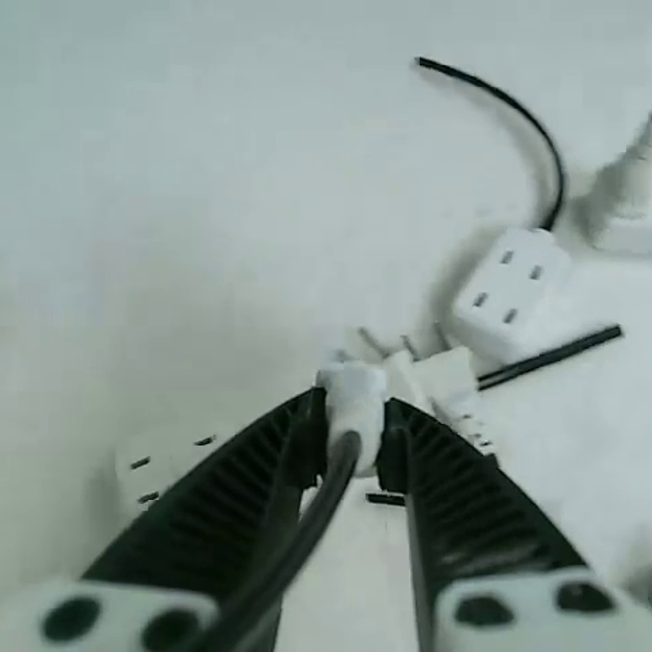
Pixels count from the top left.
The white plug at (523,265) — how wide is it in reality?
(A) 1.3 cm
(B) 2.6 cm
-> (B)
Along its longest axis, how long is the white plug at (523,265)?
(A) 9.1 cm
(B) 5.2 cm
-> (B)
